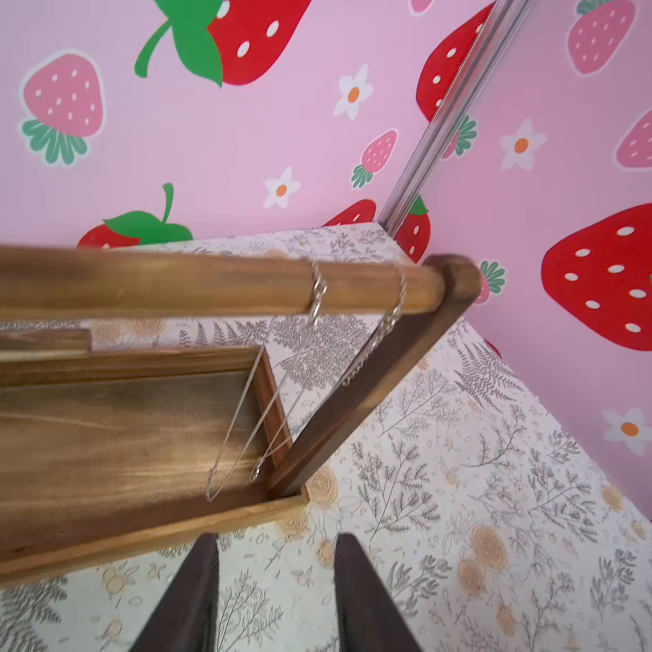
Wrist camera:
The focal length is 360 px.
wrist-cam vertical offset from the tool axis to the top bar (centimeters; use signs: + is up): 5.9
gripper advance to level with the top bar (centimeters): 1.6
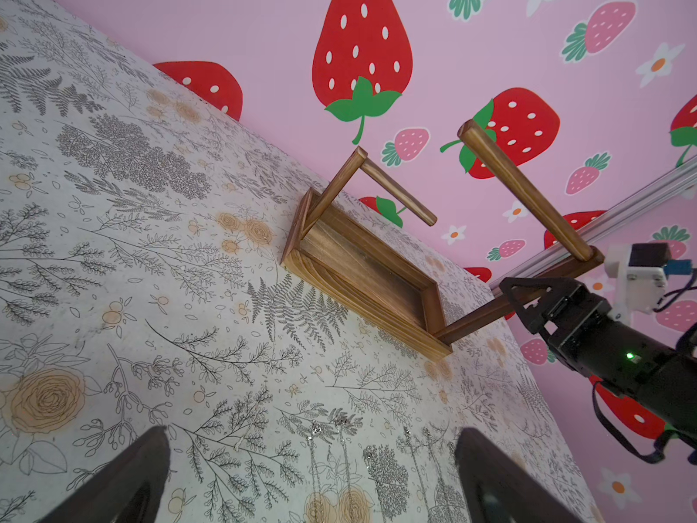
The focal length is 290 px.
gripper advance to level with the brown wooden jewelry display stand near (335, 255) (centimeters): 35.0
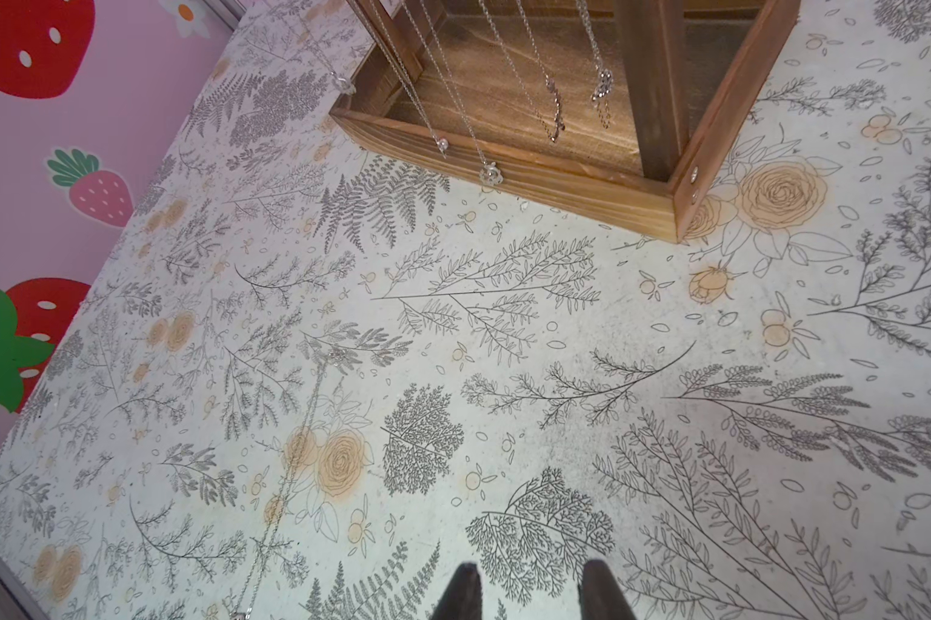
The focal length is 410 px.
gripper advance to level with the jewelry display stand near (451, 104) (centimeters): 32.4
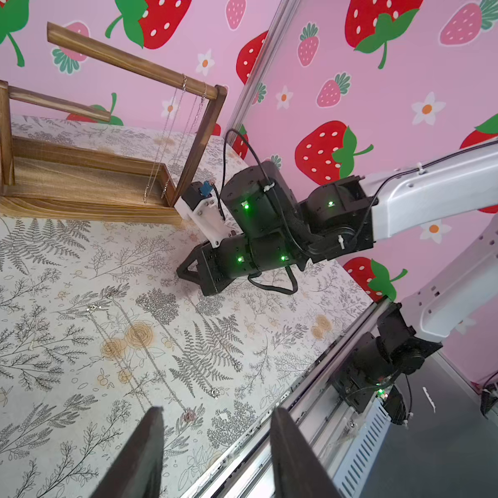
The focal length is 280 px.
gripper advance to level with the top bar near (63, 37) (centimeters): 30.4
